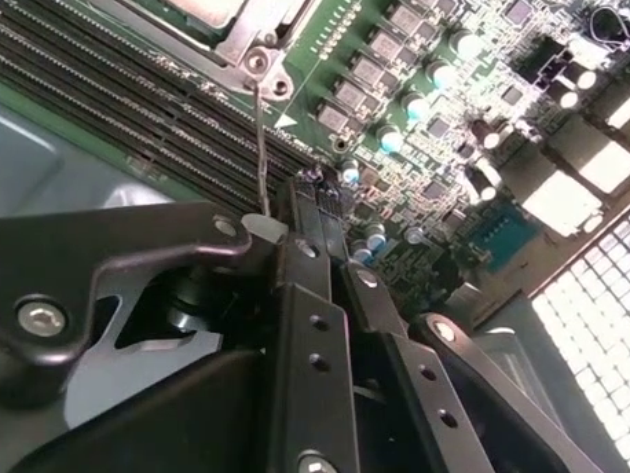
- In the actual world, the thin locking lever at (263, 149) is how far from the point at (54, 432)?
Options: 9.4in | 6.1in
- 6.1in
- If I'm looking through this camera, how far away is the thin locking lever at (263, 149)?
Options: 5.7in | 3.9in | 2.7in | 8.1in
- 8.1in
- How far does the camera sit from the point at (373, 334)?
Options: 14.2in | 4.1in | 9.3in | 6.2in
- 4.1in
- Is the point at (303, 139) nearer to the camera than the point at (583, 370), or the other way round?
Options: the point at (303, 139) | the point at (583, 370)
- the point at (583, 370)
- Is it the case that the point at (91, 187) is closer to the camera than the point at (6, 224)?
Options: No | Yes
- No
- Would you say the point at (54, 432) or the point at (557, 440) is farther from the camera?
Options: the point at (54, 432) | the point at (557, 440)
- the point at (557, 440)
